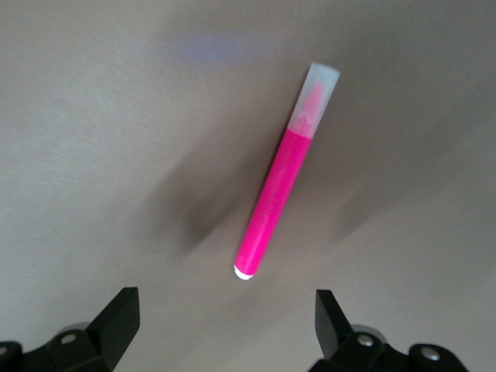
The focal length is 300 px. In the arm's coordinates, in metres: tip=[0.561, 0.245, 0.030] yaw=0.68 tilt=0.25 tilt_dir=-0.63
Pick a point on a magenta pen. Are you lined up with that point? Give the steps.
Magenta pen: at (321, 80)
Going straight down, the gripper lands at: (229, 261)
Error right in the picture ≈ 0.051 m
Error up in the picture ≈ 0.111 m
Picture right, in the arm's axes = (cos(yaw), sin(yaw)) = (cos(0.68), sin(0.68)) = (0.778, 0.629)
Picture up, in the arm's axes = (-sin(yaw), cos(yaw)) = (-0.629, 0.778)
Move = error right × picture right + error up × picture up = 0.051 × (0.778, 0.629) + 0.111 × (-0.629, 0.778) = (-0.030, 0.118) m
Goal = tip + move = (0.561, 0.245) + (-0.030, 0.118) = (0.531, 0.363) m
Distance to move = √((-0.030)² + 0.118²) = 0.122 m
Lined up (within 0.02 m)? 0.122 ≥ 0.02, so no
